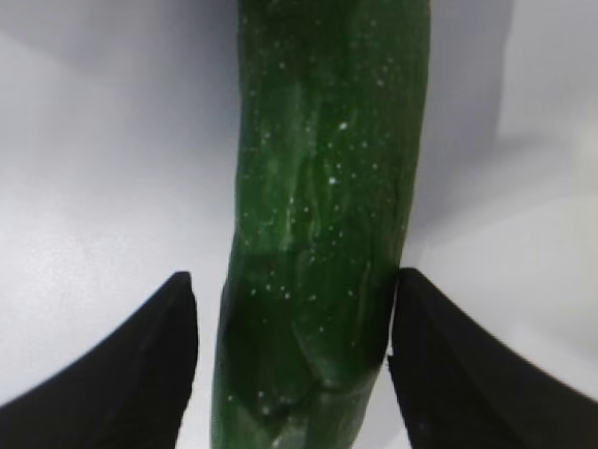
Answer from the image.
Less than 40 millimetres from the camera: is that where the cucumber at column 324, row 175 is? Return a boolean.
False
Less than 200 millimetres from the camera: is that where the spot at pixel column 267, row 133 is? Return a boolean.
True
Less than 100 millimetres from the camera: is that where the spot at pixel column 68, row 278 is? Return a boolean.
False
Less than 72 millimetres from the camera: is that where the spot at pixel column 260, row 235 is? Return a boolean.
False
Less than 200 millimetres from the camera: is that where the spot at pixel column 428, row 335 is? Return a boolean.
True
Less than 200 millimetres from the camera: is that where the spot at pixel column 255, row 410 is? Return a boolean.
True
